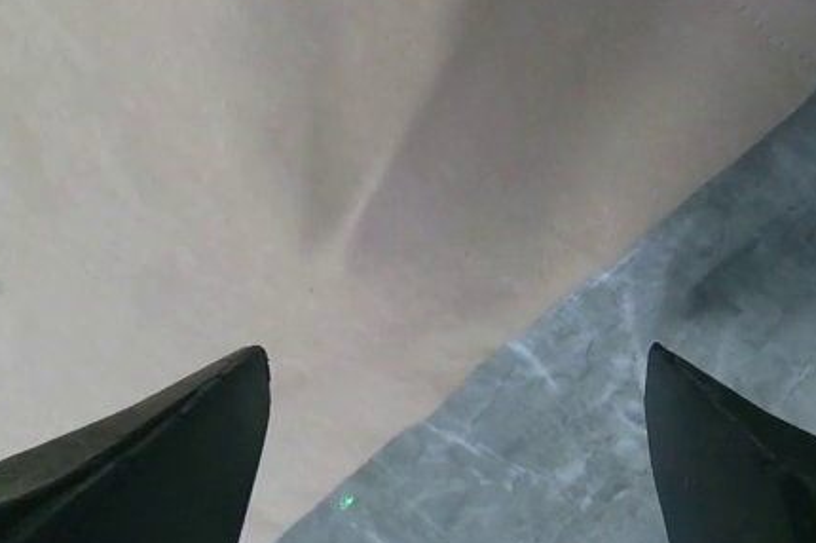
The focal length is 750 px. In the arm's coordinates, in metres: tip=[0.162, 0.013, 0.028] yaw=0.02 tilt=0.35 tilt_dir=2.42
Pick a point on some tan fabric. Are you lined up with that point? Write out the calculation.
Tan fabric: pixel (327, 93)
Where the gripper would land: (482, 302)
Error right in the image ~ -0.030 m
Error up in the image ~ 0.046 m
Image right, in the arm's axes = (cos(yaw), sin(yaw)) = (cos(0.02), sin(0.02)) = (1.000, 0.020)
Image up, in the arm's axes = (-sin(yaw), cos(yaw)) = (-0.020, 1.000)
Move = error right * image right + error up * image up = -0.030 * (1.000, 0.020) + 0.046 * (-0.020, 1.000) = (-0.031, 0.045) m
New position = tip + move = (0.162, 0.013) + (-0.031, 0.045) = (0.131, 0.058) m
Length of the move = sqrt((-0.031)**2 + 0.045**2) = 0.055 m
Lined up (within 0.02 m)? 0.055 >= 0.02, so no
